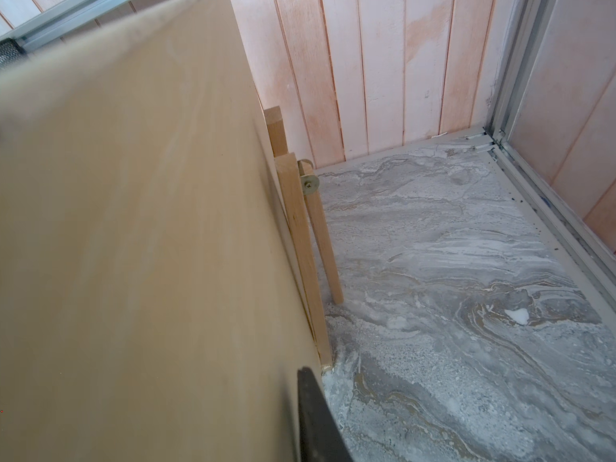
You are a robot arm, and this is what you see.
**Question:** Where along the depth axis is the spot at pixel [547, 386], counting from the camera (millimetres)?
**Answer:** ~302 millimetres

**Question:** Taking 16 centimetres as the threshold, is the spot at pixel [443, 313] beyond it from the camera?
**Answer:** yes

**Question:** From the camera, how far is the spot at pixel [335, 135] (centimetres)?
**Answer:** ~55.2 centimetres

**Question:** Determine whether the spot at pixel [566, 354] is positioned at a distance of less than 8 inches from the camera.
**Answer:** no

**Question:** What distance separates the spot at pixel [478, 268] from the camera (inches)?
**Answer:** ~15.1 inches

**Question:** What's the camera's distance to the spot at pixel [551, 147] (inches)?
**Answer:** ~18.4 inches

